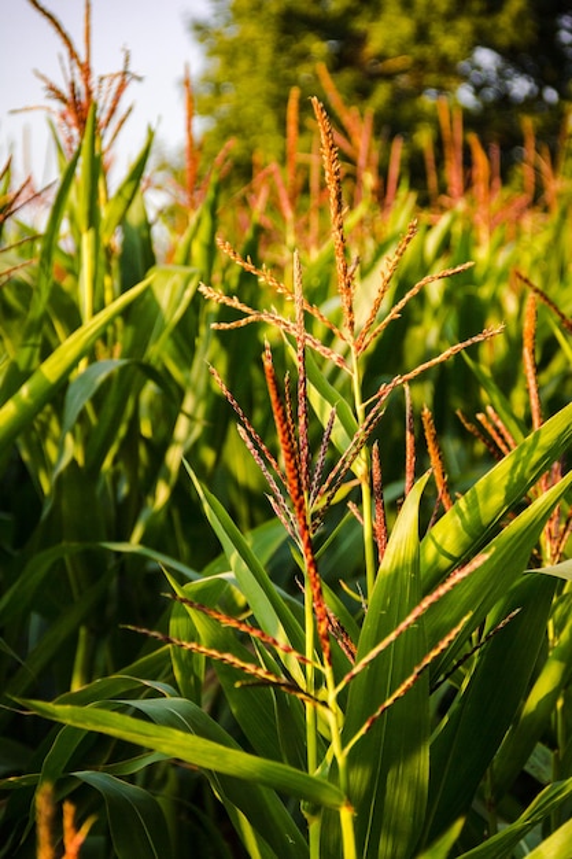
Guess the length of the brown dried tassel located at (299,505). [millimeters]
245 mm
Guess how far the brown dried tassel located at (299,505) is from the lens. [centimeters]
106.3 cm
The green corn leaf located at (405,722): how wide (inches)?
2.8 in
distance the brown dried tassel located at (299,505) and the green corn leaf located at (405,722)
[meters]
0.276 m
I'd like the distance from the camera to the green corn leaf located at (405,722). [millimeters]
1229 mm
